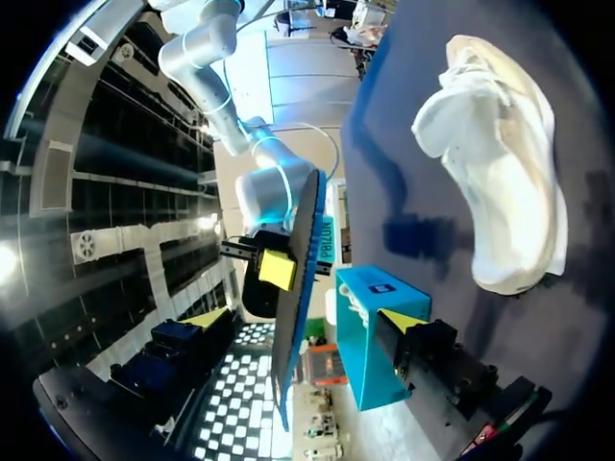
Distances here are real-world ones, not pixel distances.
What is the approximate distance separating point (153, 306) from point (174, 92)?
265.12 inches

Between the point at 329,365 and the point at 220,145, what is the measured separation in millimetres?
3715

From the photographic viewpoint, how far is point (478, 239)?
135 millimetres

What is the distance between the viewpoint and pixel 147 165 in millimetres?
4123

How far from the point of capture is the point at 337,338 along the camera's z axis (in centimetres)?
70.0

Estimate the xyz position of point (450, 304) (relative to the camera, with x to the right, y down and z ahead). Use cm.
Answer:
(25.2, 12.1, 27.3)

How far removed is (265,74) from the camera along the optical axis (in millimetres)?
1410

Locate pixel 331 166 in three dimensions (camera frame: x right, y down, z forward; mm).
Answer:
(273, -736, 2074)

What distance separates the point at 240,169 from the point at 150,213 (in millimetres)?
4330

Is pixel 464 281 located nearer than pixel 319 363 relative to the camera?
Yes

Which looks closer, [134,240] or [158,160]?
[134,240]

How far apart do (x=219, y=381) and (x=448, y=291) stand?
849.0 centimetres

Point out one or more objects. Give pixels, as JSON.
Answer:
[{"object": "shoe", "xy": [500, 163]}, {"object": "insole", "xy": [296, 289]}]

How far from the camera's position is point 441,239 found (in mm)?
304

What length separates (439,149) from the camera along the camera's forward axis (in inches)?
4.98

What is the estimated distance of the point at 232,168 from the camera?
2.083 metres

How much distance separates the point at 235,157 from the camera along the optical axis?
6.720 ft

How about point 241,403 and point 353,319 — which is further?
point 241,403
